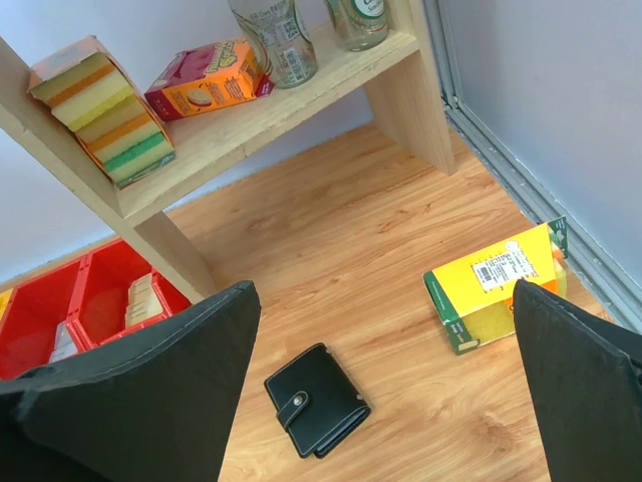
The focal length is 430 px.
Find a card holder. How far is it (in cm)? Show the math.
Pixel: (316, 399)
Endpoints: (283, 426), (348, 379)
Size in pixels = √((348 − 283)² + (426 − 379)²) = 80 px
Real size ≈ 8.0 cm
Distance = focal length × real size / size in pixels = 430 × 8.0 / 80 = 43.0 cm
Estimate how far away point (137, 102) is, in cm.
42.9
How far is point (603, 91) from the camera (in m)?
0.399
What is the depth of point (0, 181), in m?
0.720
